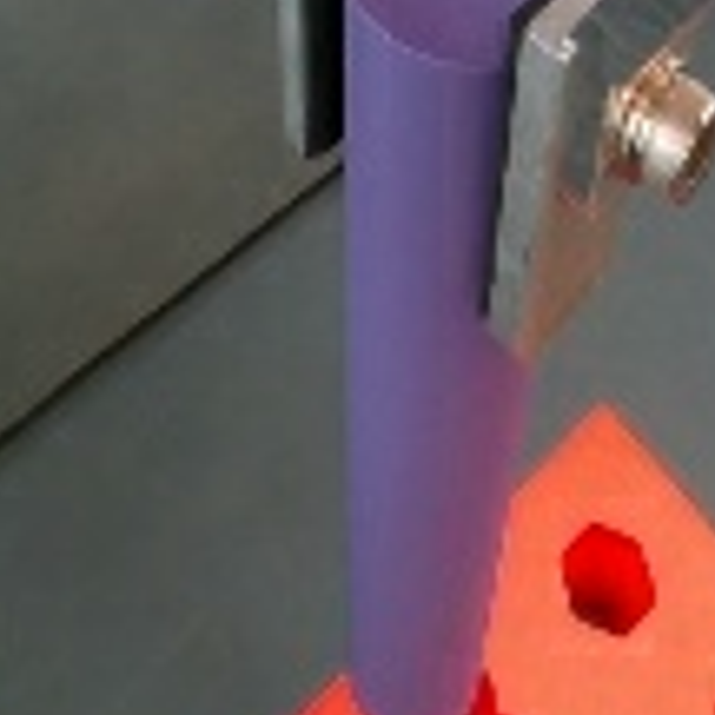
Under 8 cm from the camera, the long purple peg near (x=427, y=413)? Yes or no? -> No.
Give me the depth of pixel (x=473, y=56). Answer in centimeters. -> 13.0 cm.
What's the distance to pixel (x=109, y=493) from the camera position (centimeters)? -> 42.8 cm.
Which of pixel (x=605, y=566) and pixel (x=585, y=254) is at the front, depth-wise? -> Pixel (x=585, y=254).
Can you tell how far pixel (x=413, y=440) is from the camera (centimeters)? -> 17.8 cm.
Estimate how far from the lens pixel (x=235, y=95) is. Answer in centimeters. -> 47.2 cm.
